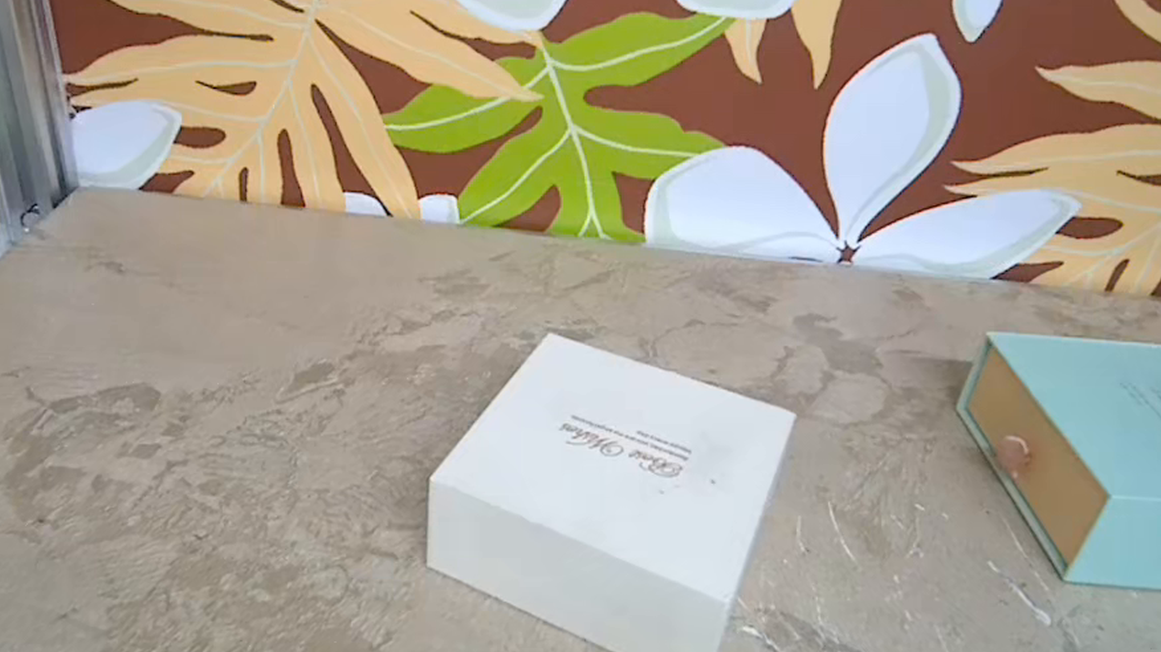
Q1. Tell me how wide the box near <598, 496> is. [centimetres] Roughly is fine. Number only.
A1. 9

Q2. Let me know the depth of the box near <598, 496>. [centimetres] Roughly is fine. Number only.
A2. 27

